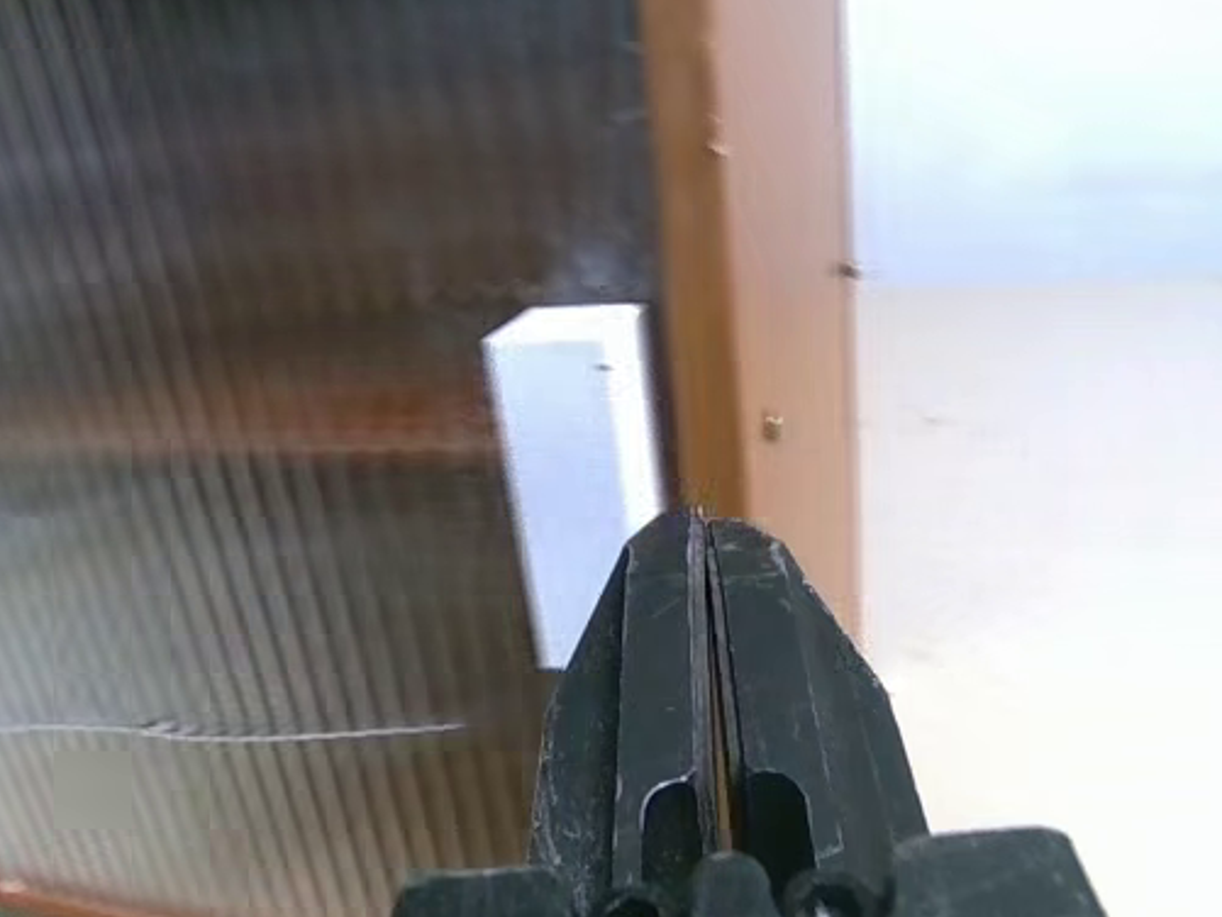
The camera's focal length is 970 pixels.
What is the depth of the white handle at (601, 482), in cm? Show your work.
Actual size ≈ 2.2 cm
Opposite edges: (507, 492), (663, 477)
Apparent size = √((663 − 507)² + (492 − 477)²) = 157 px
Distance = focal length × actual size ÷ apparent size = 970 × 2.2 ÷ 157 = 13.6 cm
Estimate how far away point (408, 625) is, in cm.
19.0
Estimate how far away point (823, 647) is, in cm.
8.0
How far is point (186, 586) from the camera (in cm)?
20.3
